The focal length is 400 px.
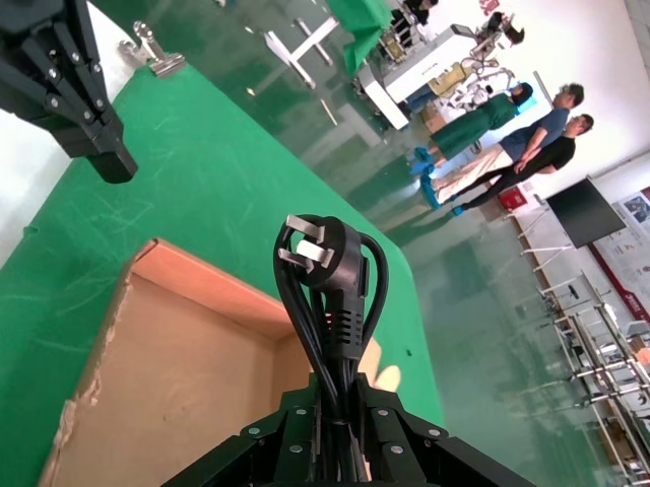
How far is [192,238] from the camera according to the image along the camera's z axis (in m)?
0.401

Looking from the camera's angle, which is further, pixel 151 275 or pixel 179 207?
pixel 179 207

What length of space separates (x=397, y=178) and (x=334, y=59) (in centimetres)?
140.1

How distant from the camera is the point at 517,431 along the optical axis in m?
2.742

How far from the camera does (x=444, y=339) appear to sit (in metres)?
2.610

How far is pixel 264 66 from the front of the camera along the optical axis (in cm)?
280.1

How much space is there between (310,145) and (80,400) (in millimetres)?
2617

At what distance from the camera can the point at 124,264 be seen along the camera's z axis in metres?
0.321

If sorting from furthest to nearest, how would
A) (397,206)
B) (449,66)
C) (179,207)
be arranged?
1. (449,66)
2. (397,206)
3. (179,207)

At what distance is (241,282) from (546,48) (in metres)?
6.804

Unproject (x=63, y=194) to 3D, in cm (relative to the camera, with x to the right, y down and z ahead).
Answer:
(-21.1, -4.1, 31.6)

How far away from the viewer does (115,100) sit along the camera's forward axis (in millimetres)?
411

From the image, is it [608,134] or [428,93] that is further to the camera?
[608,134]

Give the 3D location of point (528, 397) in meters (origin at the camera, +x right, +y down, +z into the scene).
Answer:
(1.665, 1.254, 3.255)

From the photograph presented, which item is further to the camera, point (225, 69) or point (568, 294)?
point (568, 294)

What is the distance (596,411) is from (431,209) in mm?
2835

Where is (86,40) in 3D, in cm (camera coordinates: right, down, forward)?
(-13.4, -11.5, 22.0)

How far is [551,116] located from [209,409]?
4109mm

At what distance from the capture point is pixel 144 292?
0.330 metres

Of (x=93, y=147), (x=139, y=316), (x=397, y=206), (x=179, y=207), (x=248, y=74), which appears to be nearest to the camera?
(x=93, y=147)

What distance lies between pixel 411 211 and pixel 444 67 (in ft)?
4.961

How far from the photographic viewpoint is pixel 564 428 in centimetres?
343.7

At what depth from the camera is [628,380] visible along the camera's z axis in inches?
165.79
